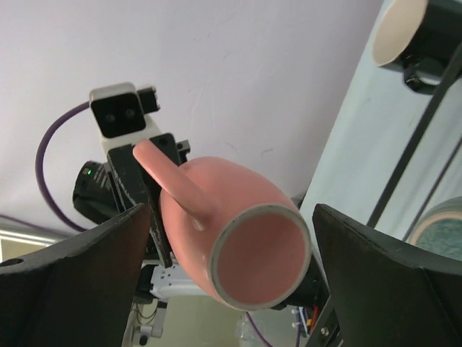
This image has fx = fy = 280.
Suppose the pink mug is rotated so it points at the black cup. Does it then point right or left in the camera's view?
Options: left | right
right
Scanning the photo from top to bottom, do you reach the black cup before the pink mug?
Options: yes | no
yes
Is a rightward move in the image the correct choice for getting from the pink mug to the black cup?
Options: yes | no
yes
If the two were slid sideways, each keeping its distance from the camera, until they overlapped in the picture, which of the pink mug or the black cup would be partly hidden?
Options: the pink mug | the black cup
the black cup
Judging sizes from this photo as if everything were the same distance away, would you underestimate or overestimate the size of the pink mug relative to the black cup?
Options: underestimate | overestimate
overestimate
